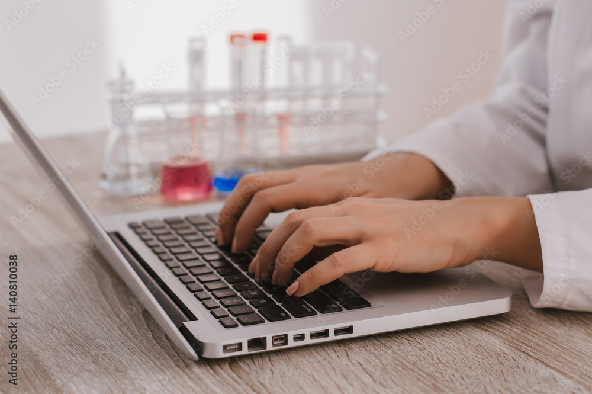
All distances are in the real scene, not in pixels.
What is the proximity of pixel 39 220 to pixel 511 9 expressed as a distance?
2.77 ft

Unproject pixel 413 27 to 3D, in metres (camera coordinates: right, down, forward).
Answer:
(0.51, -0.73, 2.53)

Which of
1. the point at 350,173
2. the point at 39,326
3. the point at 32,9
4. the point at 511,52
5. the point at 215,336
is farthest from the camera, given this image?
the point at 32,9

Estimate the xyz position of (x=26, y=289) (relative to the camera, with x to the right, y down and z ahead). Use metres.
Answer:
(-0.29, 0.10, 0.64)

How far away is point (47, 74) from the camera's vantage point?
121 inches

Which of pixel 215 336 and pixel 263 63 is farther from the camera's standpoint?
pixel 263 63

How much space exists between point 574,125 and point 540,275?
1.01ft

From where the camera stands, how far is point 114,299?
23.9 inches

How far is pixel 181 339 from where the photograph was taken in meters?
0.47

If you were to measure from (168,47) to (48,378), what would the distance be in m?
2.97

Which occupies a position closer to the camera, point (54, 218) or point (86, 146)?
point (54, 218)

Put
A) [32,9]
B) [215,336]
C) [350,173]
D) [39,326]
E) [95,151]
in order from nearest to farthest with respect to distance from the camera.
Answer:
[215,336]
[39,326]
[350,173]
[95,151]
[32,9]

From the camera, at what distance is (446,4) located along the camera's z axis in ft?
7.70

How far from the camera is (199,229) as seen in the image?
76 cm

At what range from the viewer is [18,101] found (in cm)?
306

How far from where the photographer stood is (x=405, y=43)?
2.64 meters

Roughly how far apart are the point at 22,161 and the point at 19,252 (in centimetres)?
54

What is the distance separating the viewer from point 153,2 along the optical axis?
124 inches

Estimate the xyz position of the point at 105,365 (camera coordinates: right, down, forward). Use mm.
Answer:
(-153, 136, 473)

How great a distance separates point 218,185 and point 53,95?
8.17 feet

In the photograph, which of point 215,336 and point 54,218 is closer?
point 215,336

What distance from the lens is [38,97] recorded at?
10.2ft

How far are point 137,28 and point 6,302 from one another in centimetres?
283
